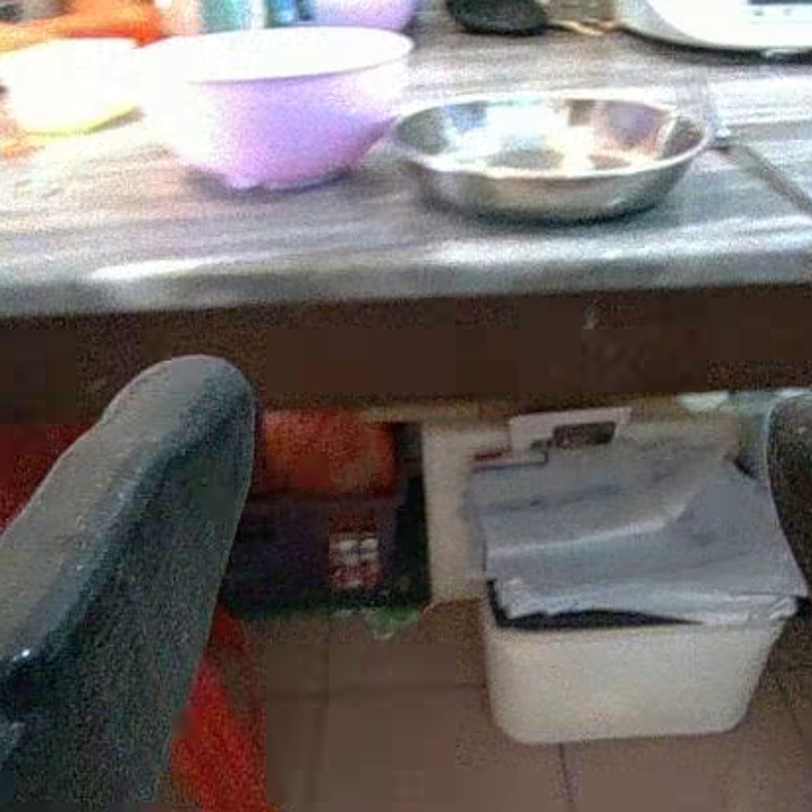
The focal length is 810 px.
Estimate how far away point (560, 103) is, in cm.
45.4
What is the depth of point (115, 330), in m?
0.347
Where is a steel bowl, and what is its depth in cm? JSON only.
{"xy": [537, 158], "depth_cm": 43.7}
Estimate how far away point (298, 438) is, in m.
0.988
